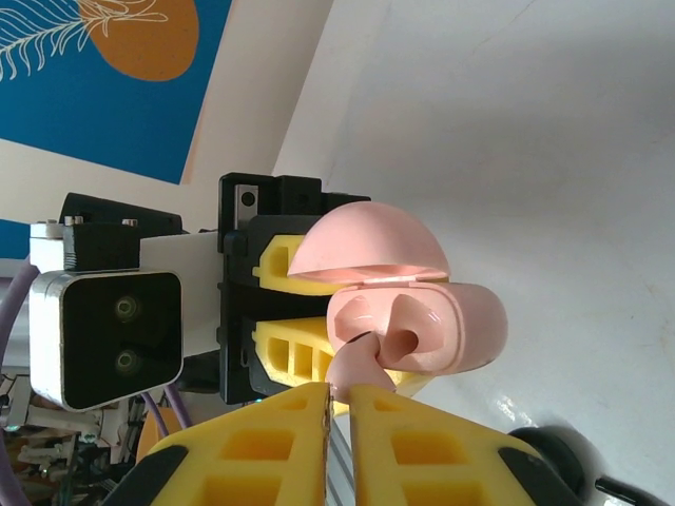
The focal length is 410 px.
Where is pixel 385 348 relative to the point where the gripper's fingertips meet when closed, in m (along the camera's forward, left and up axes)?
(0.009, -0.011, 0.010)

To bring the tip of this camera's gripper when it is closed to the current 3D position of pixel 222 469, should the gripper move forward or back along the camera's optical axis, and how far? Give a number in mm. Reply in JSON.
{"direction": "back", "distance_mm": 36}

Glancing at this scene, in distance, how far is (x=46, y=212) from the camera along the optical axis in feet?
2.114

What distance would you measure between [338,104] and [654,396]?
456mm

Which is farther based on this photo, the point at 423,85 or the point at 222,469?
the point at 423,85

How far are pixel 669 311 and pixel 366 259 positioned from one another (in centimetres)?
19.4

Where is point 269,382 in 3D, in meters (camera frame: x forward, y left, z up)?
(0.147, 0.023, -0.047)

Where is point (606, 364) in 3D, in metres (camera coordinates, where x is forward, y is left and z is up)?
(0.218, -0.146, -0.060)

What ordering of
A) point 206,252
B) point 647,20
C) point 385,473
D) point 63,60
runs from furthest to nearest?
point 63,60, point 647,20, point 206,252, point 385,473

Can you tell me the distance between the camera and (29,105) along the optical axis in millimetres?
583

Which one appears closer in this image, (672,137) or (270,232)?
(270,232)

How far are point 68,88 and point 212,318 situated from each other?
0.593 m

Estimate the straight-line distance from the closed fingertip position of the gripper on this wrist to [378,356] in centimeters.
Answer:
1.5

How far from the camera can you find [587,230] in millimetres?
240

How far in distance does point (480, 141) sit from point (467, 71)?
0.072m

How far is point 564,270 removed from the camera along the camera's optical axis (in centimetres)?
24.8

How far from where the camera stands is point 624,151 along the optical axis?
23.1 centimetres

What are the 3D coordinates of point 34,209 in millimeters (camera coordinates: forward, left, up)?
(637, 467, 66)

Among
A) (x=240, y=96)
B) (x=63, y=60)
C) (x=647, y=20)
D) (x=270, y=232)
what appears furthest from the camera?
(x=240, y=96)

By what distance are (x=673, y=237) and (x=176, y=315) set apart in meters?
0.236

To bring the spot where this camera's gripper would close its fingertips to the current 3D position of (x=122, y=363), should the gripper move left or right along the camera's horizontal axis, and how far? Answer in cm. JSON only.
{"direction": "left", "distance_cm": 7.1}

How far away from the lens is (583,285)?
237 millimetres

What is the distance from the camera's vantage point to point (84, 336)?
12.5cm

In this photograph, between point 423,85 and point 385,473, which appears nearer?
point 385,473

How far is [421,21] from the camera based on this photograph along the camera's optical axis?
41.9 cm

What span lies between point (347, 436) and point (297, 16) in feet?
2.083

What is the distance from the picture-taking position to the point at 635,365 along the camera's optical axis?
208mm
